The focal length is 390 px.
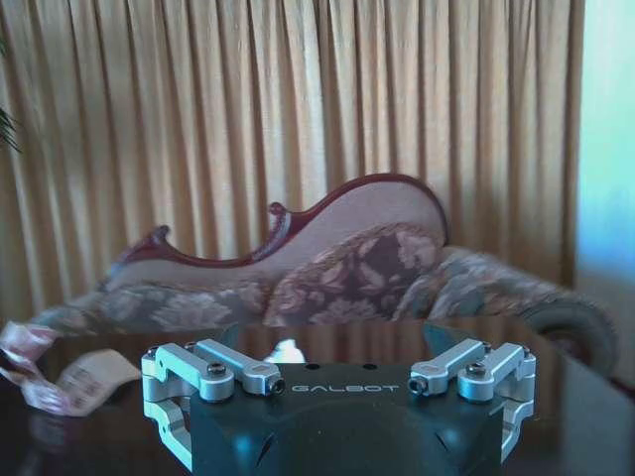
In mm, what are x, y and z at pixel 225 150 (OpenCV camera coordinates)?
(-522, -539, 2316)

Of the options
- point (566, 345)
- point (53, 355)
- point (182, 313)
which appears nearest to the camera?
point (53, 355)

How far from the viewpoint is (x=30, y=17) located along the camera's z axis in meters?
2.20

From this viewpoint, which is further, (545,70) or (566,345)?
(545,70)

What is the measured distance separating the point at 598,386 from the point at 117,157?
8.248 feet

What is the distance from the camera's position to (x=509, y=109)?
230.1 centimetres

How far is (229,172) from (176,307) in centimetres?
100.6

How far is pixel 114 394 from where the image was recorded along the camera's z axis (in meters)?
0.49

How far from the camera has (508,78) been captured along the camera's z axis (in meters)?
2.28

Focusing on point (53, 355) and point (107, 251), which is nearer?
point (53, 355)

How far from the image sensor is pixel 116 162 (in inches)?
92.23

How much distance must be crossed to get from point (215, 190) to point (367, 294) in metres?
1.25

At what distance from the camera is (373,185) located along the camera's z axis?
180.8cm

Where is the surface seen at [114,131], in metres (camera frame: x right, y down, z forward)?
(-1.192, -0.655, 2.312)

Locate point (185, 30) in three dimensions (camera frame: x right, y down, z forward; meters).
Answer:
(-0.740, -1.216, 2.225)

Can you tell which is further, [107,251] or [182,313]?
[107,251]

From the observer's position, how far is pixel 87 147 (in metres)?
2.32

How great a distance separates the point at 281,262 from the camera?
71.68 inches

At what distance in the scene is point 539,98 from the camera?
7.558 feet

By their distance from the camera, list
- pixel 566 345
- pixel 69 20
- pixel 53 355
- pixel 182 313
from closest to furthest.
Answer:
pixel 53 355 → pixel 566 345 → pixel 182 313 → pixel 69 20

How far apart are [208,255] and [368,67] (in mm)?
1488

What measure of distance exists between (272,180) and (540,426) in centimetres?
207.9

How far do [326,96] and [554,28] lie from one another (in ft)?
4.54
